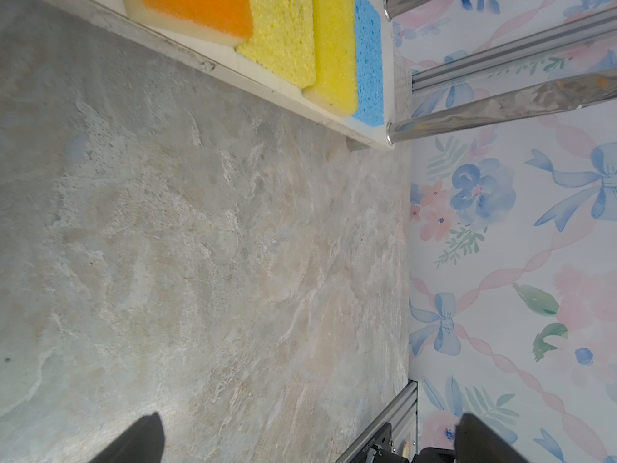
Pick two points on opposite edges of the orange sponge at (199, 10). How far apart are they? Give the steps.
Real size ≈ 7.1 cm
Edges: (126, 10), (250, 10)
Apparent size = 250 - 126 = 124 px
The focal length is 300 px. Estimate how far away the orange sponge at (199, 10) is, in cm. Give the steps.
Distance = focal length * real size / apparent size = 300 * 7.1 / 124 = 17.2 cm
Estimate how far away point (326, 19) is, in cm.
26.3
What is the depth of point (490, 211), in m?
0.712
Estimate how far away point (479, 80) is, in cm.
73.0
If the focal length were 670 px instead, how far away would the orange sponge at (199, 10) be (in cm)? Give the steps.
Distance = focal length * real size / apparent size = 670 * 7.1 / 124 = 38.4 cm
